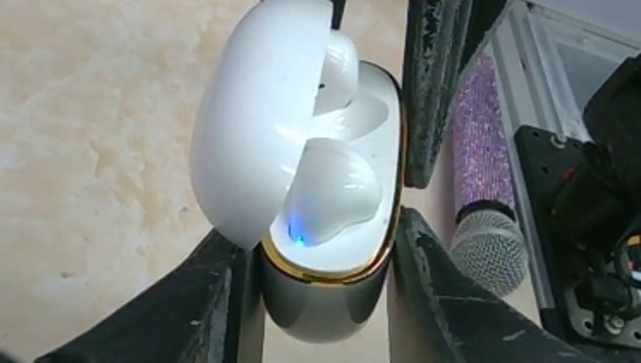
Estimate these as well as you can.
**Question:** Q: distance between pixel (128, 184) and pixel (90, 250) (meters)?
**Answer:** 0.053 m

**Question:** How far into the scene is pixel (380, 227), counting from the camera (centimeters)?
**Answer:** 12.0 cm

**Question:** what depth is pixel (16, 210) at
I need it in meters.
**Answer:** 0.412 m

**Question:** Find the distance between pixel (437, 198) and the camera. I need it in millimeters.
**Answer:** 544 mm

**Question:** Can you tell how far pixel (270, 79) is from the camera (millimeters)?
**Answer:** 114 mm

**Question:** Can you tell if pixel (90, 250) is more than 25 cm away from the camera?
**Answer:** yes

